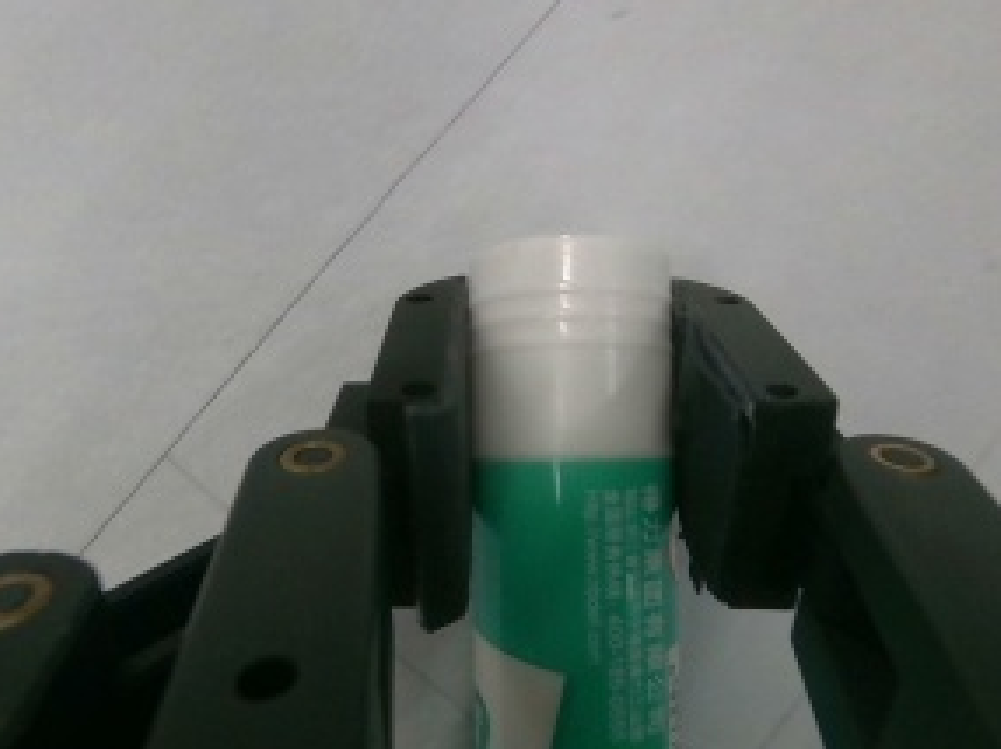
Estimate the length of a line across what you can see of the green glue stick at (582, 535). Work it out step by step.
Real span ≈ 2.1 cm
Edges: (476, 536), (665, 535)
Apparent span = √((665 − 476)² + (536 − 535)²) = 189 px
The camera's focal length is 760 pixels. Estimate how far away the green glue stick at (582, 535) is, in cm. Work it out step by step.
Depth = focal length × real span ÷ apparent span = 760 × 2.1 ÷ 189 = 8.4 cm
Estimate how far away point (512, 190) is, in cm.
11.5
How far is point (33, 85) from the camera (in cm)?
11.7
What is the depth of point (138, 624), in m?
0.070
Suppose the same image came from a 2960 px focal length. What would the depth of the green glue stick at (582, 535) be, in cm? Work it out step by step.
Depth = focal length × real span ÷ apparent span = 2960 × 2.1 ÷ 189 = 32.9 cm
